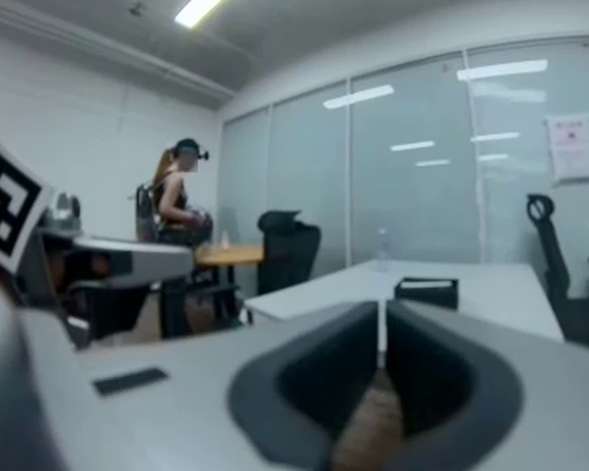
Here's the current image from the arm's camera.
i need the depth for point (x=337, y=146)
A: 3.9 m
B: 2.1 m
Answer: B
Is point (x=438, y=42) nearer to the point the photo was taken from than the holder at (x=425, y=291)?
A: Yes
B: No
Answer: B
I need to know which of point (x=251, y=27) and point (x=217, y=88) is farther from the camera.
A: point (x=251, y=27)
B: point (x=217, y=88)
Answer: B
